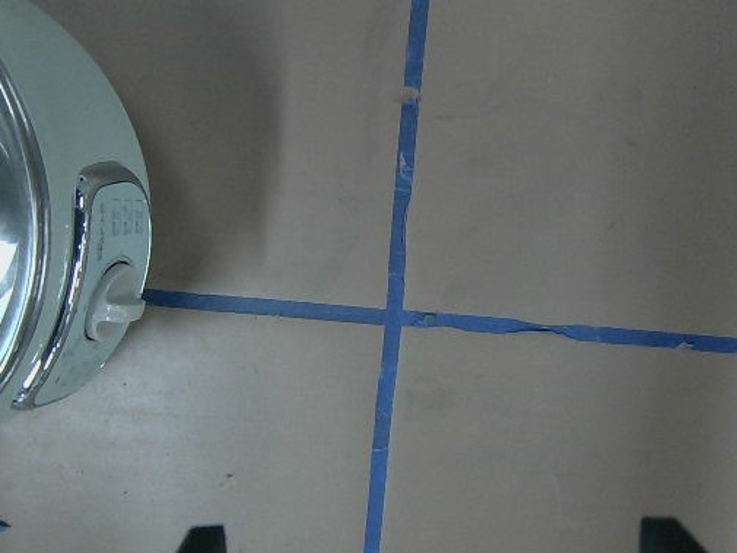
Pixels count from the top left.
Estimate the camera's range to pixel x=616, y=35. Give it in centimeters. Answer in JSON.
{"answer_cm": 38.4}
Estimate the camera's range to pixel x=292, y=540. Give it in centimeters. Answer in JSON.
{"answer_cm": 42.8}
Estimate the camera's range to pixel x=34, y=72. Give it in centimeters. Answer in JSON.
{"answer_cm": 28.6}
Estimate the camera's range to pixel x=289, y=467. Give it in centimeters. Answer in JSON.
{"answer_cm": 42.2}
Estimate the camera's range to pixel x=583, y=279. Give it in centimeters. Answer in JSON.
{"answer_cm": 40.2}
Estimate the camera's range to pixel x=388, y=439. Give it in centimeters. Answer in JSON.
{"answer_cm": 41.8}
